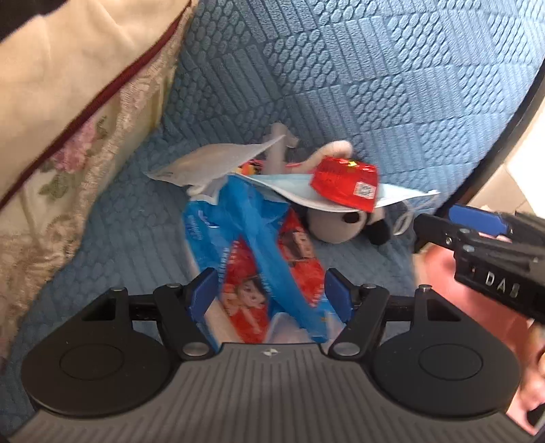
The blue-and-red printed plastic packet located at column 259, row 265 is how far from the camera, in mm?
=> About 161 millimetres
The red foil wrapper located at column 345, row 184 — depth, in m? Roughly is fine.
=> About 0.20 metres
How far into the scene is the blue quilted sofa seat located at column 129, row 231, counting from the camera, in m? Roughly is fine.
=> About 0.18 metres
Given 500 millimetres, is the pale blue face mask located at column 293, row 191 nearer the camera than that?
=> Yes
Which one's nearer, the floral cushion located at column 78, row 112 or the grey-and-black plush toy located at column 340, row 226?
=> The floral cushion
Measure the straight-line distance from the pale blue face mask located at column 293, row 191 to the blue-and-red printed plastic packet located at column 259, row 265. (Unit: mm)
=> About 67 millimetres
